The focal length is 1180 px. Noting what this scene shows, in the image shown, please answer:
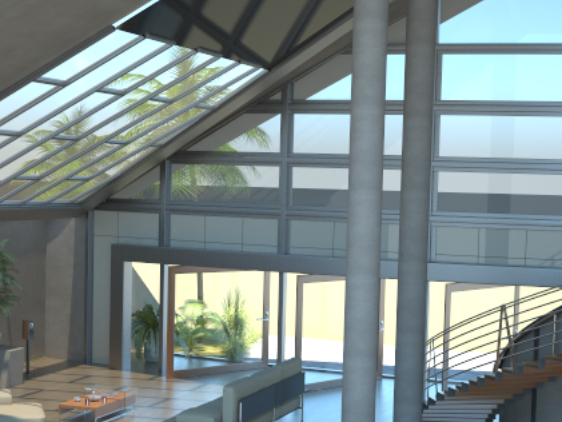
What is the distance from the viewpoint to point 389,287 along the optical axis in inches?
1545

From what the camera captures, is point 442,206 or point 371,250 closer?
point 371,250

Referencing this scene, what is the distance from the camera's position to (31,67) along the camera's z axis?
14.0 m

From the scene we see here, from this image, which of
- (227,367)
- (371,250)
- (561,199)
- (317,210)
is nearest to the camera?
(371,250)

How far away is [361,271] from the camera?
1291cm

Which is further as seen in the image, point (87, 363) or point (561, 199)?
point (87, 363)

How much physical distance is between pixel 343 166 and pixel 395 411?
5530 mm

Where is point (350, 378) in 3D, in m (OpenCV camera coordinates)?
(0.77, 1.85, 12.97)

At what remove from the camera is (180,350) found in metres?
20.8

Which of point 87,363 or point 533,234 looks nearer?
point 533,234

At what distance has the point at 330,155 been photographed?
64.7 feet

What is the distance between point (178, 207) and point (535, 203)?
633 centimetres

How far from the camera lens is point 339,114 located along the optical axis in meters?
19.6

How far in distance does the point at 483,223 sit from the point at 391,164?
179 centimetres

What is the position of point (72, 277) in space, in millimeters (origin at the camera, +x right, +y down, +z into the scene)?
(-3897, 1247, 22379)

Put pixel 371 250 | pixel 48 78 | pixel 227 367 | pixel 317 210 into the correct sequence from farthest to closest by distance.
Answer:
pixel 227 367
pixel 317 210
pixel 48 78
pixel 371 250

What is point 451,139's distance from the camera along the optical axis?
1894 centimetres

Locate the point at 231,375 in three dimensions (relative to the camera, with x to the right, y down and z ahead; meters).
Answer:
(-0.88, 2.95, 21.12)

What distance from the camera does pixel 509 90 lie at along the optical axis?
733 inches

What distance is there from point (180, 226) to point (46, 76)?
22.9 feet

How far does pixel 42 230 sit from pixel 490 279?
346 inches

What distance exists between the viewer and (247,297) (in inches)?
856

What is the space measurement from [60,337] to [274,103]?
635cm
